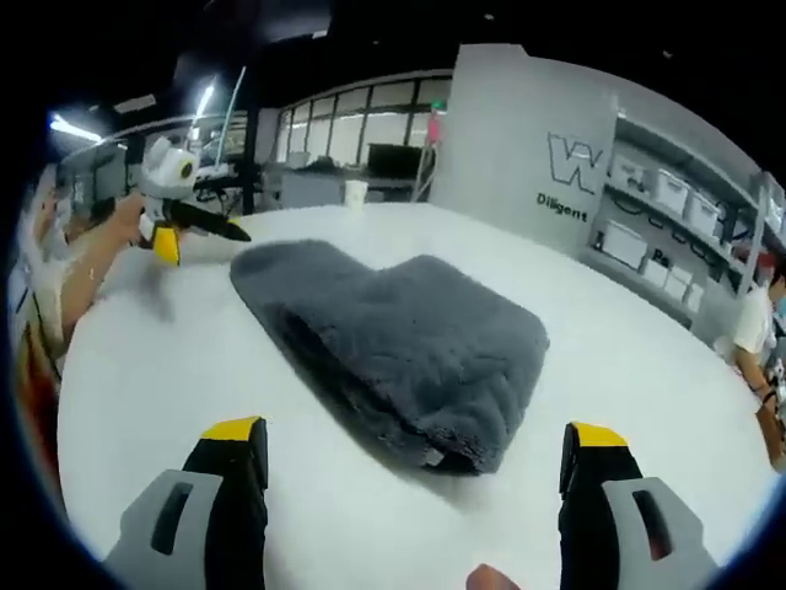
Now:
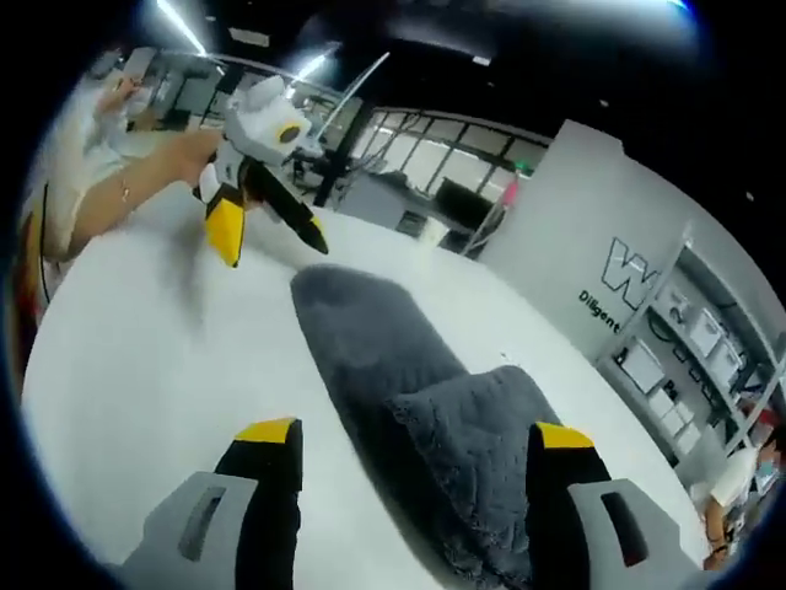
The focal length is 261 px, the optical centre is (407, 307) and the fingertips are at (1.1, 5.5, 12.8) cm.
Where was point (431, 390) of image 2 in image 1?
[331, 290]
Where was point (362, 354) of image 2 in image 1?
[288, 294]
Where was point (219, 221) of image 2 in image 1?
[160, 243]
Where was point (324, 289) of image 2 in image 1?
[252, 264]
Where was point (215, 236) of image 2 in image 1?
[160, 252]
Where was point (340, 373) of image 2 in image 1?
[271, 312]
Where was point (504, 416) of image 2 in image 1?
[410, 289]
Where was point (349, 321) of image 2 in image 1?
[274, 276]
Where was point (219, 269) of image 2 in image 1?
[177, 289]
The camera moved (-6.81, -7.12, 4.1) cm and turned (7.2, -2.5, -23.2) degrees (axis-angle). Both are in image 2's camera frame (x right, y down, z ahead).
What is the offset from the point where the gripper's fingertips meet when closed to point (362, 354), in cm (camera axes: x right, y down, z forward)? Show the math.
Match in image 1: (288, 294)
Lens distortion: too large to triangulate
Estimated depth ≈ 22.4 cm
Right of the camera ≈ -3.9 cm
Down from the camera ≈ 4.2 cm
Offset = (right, down, depth) - fingertips = (-3.9, 4.2, 22.4) - (1.1, 5.5, 12.8) = (-5.0, -1.3, 9.6) cm
If I closed now, would that point be between the fingertips? no
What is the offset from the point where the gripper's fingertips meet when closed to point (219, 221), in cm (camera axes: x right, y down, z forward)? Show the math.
Match in image 1: (160, 243)
Lens distortion: too large to triangulate
Estimated depth ≈ 15.8 cm
Right of the camera ≈ -14.9 cm
Down from the camera ≈ -6.8 cm
Offset = (right, down, depth) - fingertips = (-14.9, -6.8, 15.8) - (1.1, 5.5, 12.8) = (-16.0, -12.3, 3.0) cm
If I closed now, would that point be between the fingertips? no
